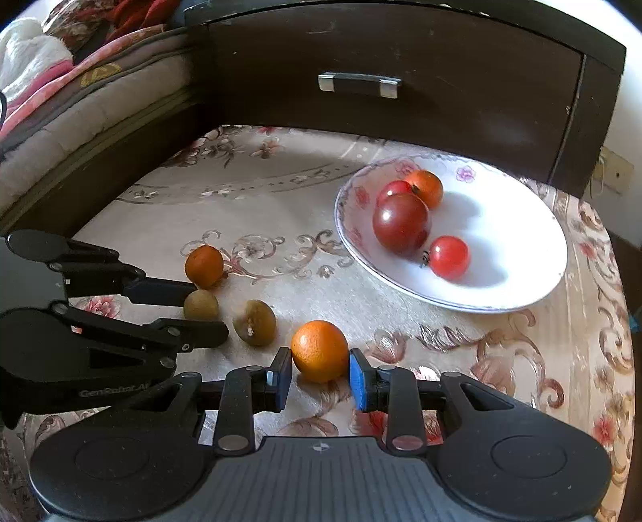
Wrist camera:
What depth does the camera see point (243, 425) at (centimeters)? 6.3 cm
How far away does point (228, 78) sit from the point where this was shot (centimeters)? 33.5 cm
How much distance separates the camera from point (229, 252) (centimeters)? 24.2 cm
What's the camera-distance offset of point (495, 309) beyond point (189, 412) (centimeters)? 7.2 cm
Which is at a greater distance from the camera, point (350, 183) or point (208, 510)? point (350, 183)
